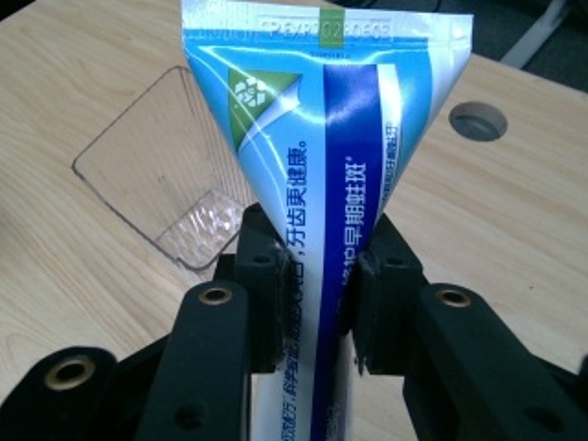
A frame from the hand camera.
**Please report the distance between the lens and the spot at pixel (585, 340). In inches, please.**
Looks like 10.3 inches.

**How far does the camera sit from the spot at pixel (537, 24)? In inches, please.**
I'd say 54.3 inches.

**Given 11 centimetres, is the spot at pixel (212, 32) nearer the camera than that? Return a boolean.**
True

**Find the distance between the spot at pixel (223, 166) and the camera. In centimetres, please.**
Around 30.5 centimetres.

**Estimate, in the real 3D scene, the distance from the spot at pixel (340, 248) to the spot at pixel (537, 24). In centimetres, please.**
167.7 centimetres

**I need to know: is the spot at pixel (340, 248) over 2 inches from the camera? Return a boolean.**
True

